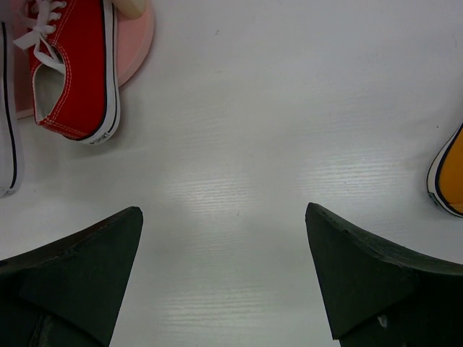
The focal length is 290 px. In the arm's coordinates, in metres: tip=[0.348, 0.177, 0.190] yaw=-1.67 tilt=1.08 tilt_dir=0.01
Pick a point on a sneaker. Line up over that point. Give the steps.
Sneaker: pixel (445, 170)
Where the gripper would land: (260, 221)
Error right in the image ≈ 0.164 m
Error up in the image ≈ 0.038 m
Image right, in the arm's axes = (cos(yaw), sin(yaw)) = (cos(-1.67), sin(-1.67)) = (-0.099, -0.995)
Image up, in the arm's axes = (-sin(yaw), cos(yaw)) = (0.995, -0.099)
Move = error right × image right + error up × image up = 0.164 × (-0.099, -0.995) + 0.038 × (0.995, -0.099) = (0.022, -0.167) m
New position = tip + move = (0.348, 0.177) + (0.022, -0.167) = (0.370, 0.010) m
Distance to move = √(0.022² + (-0.167)²) = 0.168 m
Lined up before the move (within 0.02 m)? 0.168 ≥ 0.02, so no
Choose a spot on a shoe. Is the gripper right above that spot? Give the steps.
Shoe: pixel (71, 39)
Where the gripper would land: (260, 221)
Error right in the image ≈ -0.166 m
Error up in the image ≈ 0.174 m
Image right, in the arm's axes = (cos(yaw), sin(yaw)) = (cos(-1.67), sin(-1.67)) = (-0.099, -0.995)
Image up, in the arm's axes = (-sin(yaw), cos(yaw)) = (0.995, -0.099)
Move = error right × image right + error up × image up = -0.166 × (-0.099, -0.995) + 0.174 × (0.995, -0.099) = (0.190, 0.148) m
New position = tip + move = (0.348, 0.177) + (0.190, 0.148) = (0.538, 0.325) m
Distance to move = √(0.190² + 0.148²) = 0.241 m
Lined up (within 0.02 m)? 0.241 ≥ 0.02, so no
